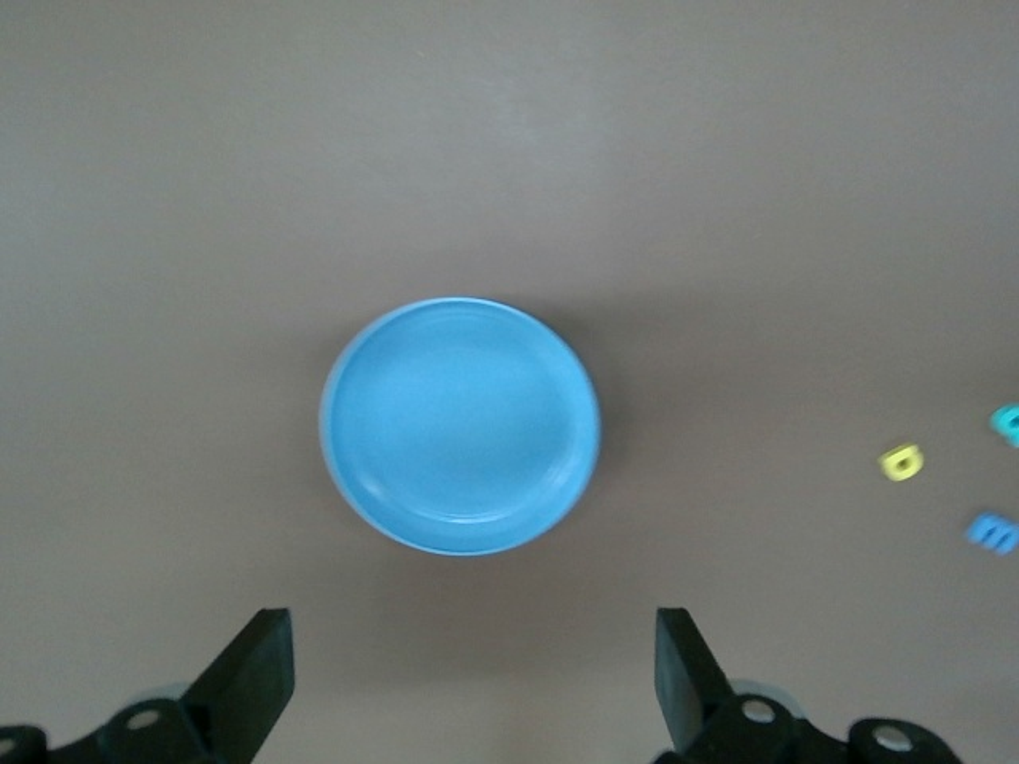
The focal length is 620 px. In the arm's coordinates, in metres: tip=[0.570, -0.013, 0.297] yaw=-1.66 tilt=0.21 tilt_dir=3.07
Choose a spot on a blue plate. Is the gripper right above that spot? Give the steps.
Blue plate: at (457, 417)
Going straight down, the gripper lands at: (497, 353)
Error right in the image ≈ -0.031 m
Error up in the image ≈ -0.049 m
Image right, in the arm's axes = (cos(yaw), sin(yaw)) = (cos(-1.66), sin(-1.66)) = (-0.089, -0.996)
Image up, in the arm's axes = (-sin(yaw), cos(yaw)) = (0.996, -0.089)
Move = error right × image right + error up × image up = -0.031 × (-0.089, -0.996) + (-0.049) × (0.996, -0.089) = (-0.046, 0.035) m
New position = tip + move = (0.570, -0.013) + (-0.046, 0.035) = (0.524, 0.022) m
Length of the move = √((-0.046)² + 0.035²) = 0.058 m
Lined up (within 0.02 m)? 0.058 ≥ 0.02, so no
